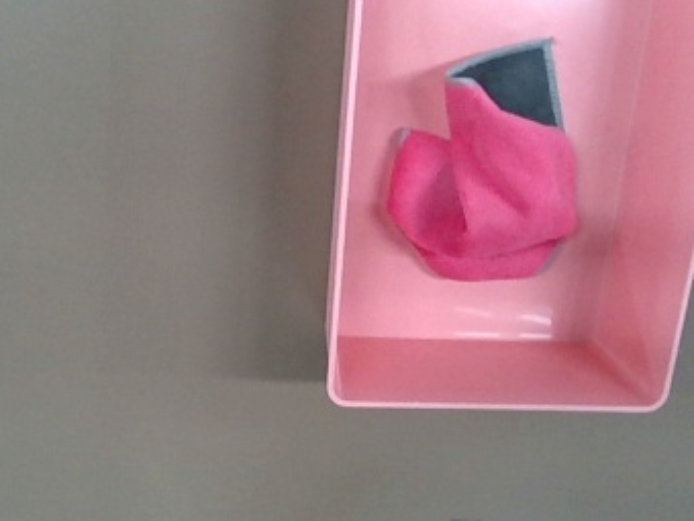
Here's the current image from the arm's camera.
Q: What's the distance between the bin seen at [497, 374] and the spot at pixel [597, 252]? Tell me briefly.
A: About 133 millimeters, straight-line.
Q: distance camera the cloth seen at [488, 195]
Tell me briefly.
A: Somewhere near 559 millimeters.
Q: I want to know how far the bin seen at [497, 374] is from the camera. Answer in a sentence.
A: That's 600 millimeters.
Q: what's the real distance the cloth seen at [488, 195] to the spot at pixel [15, 209]
Answer in a sentence.
A: The distance is about 345 millimeters.
Q: Quick check: how far is the spot at pixel [98, 129] from the spot at pixel [521, 362]? Answer in a sentence.
A: I'd say 364 millimeters.
Q: Depth to the spot at pixel [597, 252], please. Tell me briefly.
A: 643 millimeters from the camera.
Q: Report the depth value at the spot at pixel [521, 362]. Tell me briefly.
A: Approximately 622 millimeters.
Q: What's the range from the camera to the spot at pixel [15, 209]? Answer in a sentence.
A: It's roughly 570 millimeters from the lens.
